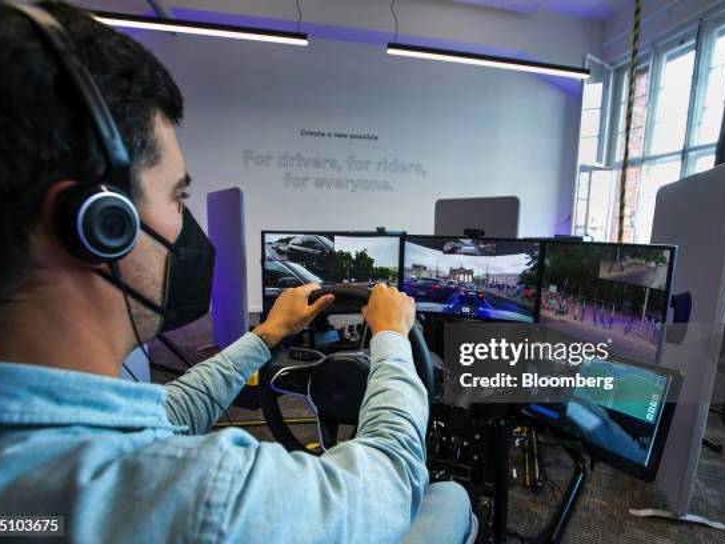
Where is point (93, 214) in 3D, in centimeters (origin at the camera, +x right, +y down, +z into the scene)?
(-24, -5, 34)

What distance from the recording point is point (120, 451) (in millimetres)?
335

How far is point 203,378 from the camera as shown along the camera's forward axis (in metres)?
0.79

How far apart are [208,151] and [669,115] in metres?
5.67

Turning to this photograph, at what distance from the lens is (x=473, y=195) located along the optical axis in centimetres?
538

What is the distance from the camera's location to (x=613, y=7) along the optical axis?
4.88 meters

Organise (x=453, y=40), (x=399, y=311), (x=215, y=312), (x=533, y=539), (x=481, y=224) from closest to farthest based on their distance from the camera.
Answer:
(x=399, y=311) → (x=533, y=539) → (x=481, y=224) → (x=215, y=312) → (x=453, y=40)

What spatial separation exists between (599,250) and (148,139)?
137 centimetres

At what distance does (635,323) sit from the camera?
46.9 inches

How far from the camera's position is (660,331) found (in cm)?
115

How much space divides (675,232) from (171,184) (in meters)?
2.00

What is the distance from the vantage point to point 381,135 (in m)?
5.00

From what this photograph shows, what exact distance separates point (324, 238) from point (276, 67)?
3.71 m

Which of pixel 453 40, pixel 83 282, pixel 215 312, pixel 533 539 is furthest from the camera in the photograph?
pixel 453 40

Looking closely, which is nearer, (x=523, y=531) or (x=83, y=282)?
(x=83, y=282)

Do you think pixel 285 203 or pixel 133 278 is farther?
pixel 285 203

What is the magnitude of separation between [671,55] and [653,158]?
3.93 ft

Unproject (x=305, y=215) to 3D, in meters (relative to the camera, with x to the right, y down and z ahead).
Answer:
(-0.73, -0.74, 4.97)

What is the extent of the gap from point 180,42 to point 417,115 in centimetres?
297

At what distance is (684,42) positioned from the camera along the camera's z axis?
4270mm

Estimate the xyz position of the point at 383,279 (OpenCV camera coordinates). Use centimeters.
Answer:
(11, 4, 190)

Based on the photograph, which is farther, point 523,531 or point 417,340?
point 523,531

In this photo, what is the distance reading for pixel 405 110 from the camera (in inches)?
198
